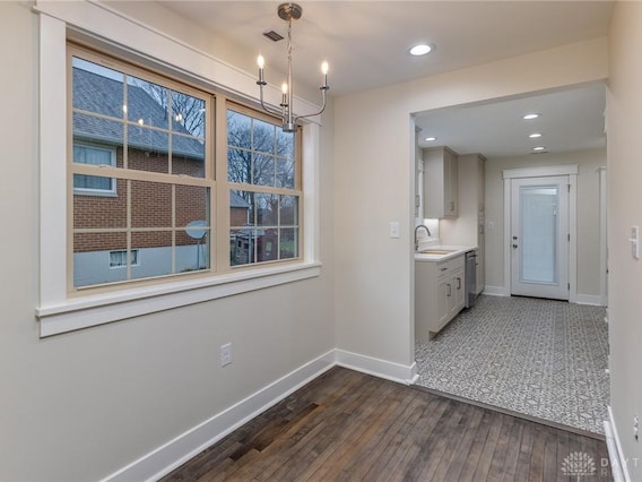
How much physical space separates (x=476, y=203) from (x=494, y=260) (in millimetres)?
1166

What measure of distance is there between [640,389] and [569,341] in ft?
9.09

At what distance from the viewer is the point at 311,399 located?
8.37ft

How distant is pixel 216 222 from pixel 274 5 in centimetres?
124

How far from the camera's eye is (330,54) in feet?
7.53

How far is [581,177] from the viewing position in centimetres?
537

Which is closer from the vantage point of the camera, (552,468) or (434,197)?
(552,468)

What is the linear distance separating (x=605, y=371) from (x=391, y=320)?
189cm

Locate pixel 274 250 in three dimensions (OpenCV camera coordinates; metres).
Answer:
(-0.36, 0.08, 2.70)

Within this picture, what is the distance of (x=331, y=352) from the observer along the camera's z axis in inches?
124

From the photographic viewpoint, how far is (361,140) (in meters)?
3.01

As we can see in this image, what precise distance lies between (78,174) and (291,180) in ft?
5.08

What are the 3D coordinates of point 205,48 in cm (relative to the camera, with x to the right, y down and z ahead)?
(-67, -112, 203)

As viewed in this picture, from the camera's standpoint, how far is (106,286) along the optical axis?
5.54 ft

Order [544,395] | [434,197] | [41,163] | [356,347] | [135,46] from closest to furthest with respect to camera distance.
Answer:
[41,163] → [135,46] → [544,395] → [356,347] → [434,197]

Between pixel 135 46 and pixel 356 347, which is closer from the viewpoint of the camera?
pixel 135 46

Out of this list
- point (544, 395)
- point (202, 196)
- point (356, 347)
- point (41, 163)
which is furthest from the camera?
point (356, 347)

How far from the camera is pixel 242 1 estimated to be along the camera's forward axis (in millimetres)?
1765

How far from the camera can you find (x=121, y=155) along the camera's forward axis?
1759 millimetres

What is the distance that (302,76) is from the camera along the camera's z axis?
2651 mm

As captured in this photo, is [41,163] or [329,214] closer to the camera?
[41,163]

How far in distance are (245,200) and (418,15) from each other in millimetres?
1523

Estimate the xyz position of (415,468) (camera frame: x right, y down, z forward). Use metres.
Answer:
(0.50, 1.21, 1.84)
